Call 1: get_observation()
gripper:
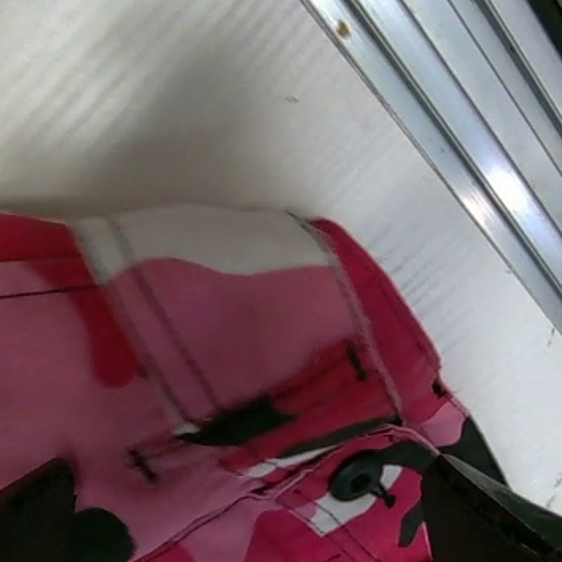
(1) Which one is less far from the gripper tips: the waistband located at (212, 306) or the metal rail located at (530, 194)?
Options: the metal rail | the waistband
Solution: the waistband
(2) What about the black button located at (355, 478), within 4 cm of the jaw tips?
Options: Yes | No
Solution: No
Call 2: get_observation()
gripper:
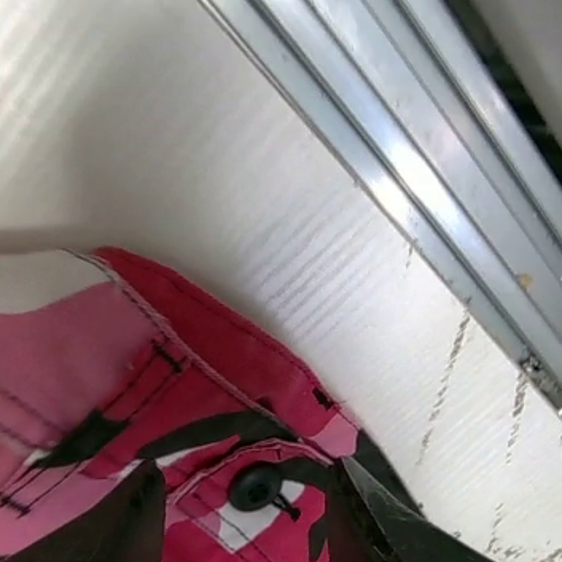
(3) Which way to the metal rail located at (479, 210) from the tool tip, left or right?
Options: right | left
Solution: right
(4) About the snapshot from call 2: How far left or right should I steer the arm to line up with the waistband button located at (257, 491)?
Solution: Right 0.6 cm.
